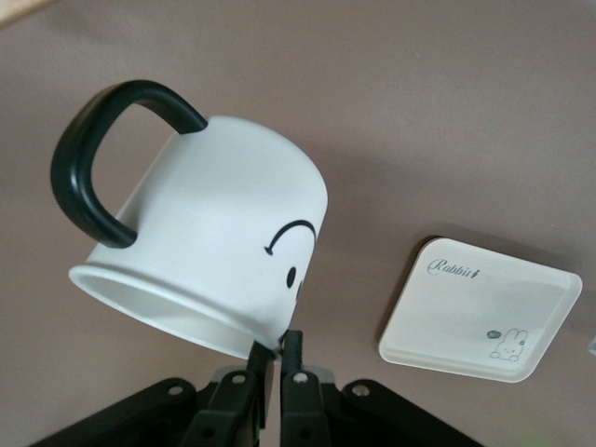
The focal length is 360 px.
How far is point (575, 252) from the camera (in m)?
0.576
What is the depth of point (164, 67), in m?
0.404
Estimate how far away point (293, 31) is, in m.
0.412
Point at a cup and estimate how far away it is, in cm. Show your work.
Pixel: (203, 255)
Opposite edges: (52, 163), (307, 267)
Apparent size = √((307 - 52)² + (267 - 163)²) = 275 px
Real size ≈ 9.9 cm
Depth = focal length · real size / apparent size = 360 · 9.9 / 275 = 13.0 cm
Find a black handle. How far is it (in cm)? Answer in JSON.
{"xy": [79, 142], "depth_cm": 9.8}
